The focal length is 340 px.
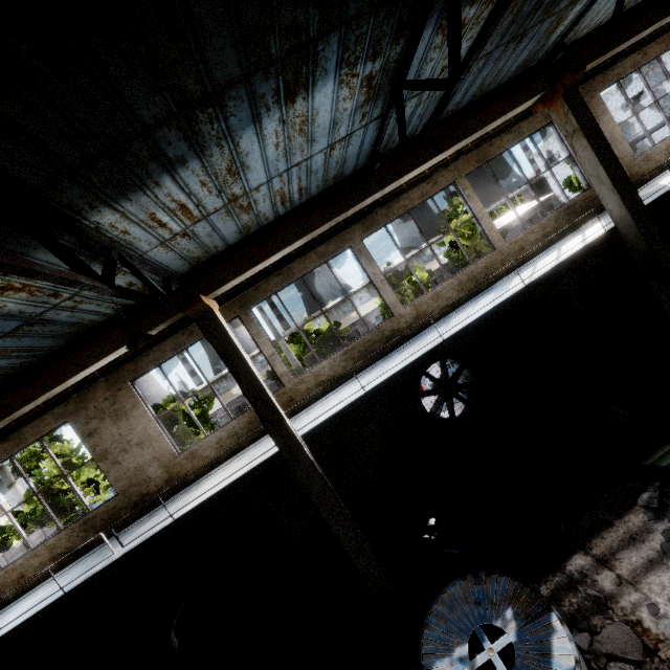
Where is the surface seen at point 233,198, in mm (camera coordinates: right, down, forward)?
(-2355, -3184, 7809)

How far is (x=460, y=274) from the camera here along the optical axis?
10891 millimetres

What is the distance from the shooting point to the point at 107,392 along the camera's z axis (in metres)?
9.78

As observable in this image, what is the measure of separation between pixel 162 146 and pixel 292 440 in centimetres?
587

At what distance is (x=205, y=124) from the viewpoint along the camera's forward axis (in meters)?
5.28

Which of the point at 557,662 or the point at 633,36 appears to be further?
the point at 633,36

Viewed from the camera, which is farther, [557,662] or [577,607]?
[577,607]

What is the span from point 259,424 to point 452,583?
6.47 meters

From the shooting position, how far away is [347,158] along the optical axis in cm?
940

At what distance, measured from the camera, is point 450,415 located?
1084 cm

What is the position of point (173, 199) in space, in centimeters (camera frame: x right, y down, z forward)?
(-315, -264, 653)

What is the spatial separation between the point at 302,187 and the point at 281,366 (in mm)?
5243

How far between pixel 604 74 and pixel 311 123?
11.7m

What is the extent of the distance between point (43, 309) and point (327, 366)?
706 centimetres

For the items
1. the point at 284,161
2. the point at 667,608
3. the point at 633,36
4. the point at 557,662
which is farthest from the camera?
the point at 633,36

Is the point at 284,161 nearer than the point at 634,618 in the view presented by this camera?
No

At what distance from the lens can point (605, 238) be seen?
28.9ft

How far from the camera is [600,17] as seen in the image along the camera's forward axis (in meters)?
10.8

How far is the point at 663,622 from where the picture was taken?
461 cm

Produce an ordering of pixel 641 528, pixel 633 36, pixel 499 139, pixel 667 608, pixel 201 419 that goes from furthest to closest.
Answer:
pixel 201 419 → pixel 499 139 → pixel 633 36 → pixel 641 528 → pixel 667 608

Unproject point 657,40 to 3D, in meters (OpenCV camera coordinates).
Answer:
(11.28, -10.30, 11.70)

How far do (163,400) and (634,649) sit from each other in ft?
93.4

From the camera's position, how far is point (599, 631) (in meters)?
4.91
